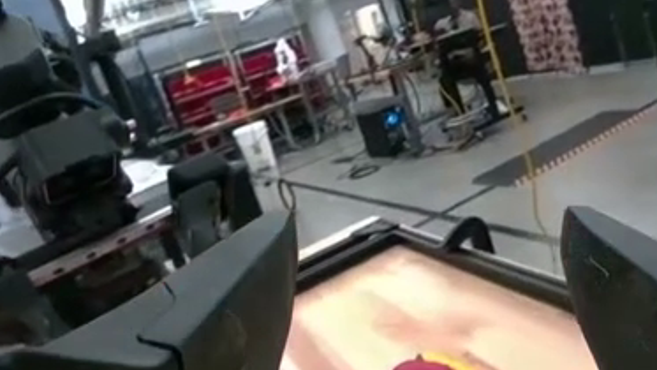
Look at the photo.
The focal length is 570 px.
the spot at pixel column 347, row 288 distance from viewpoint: 0.8 m
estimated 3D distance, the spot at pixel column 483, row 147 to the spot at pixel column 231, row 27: 2.8 m
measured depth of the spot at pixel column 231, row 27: 5.8 m
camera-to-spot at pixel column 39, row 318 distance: 0.3 m
